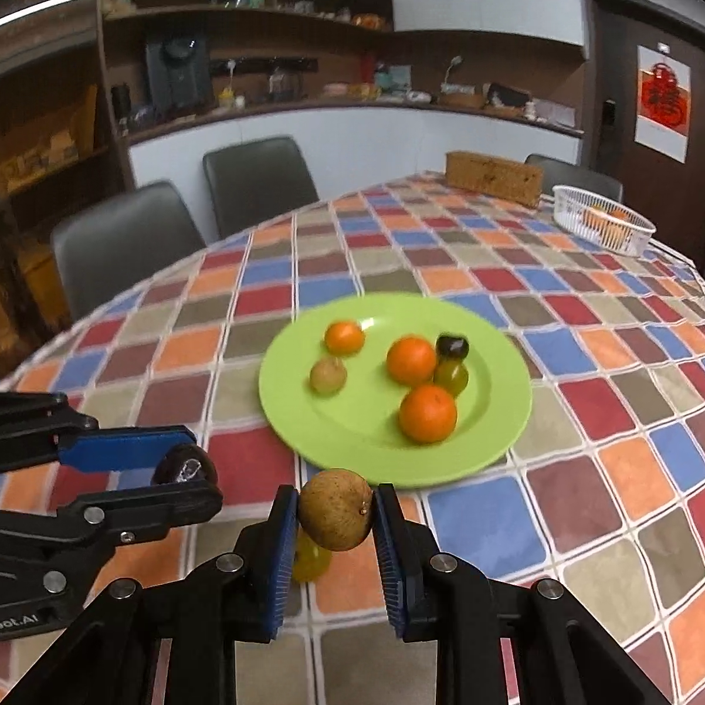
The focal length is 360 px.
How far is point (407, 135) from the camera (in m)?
1.534
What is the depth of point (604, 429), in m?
0.247
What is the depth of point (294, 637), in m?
0.166
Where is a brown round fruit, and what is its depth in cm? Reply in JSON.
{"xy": [334, 510], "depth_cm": 10.7}
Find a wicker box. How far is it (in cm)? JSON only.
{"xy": [517, 182], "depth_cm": 68.8}
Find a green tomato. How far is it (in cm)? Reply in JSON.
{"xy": [451, 375], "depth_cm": 26.6}
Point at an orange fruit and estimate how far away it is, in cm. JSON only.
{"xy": [429, 409], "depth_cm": 23.1}
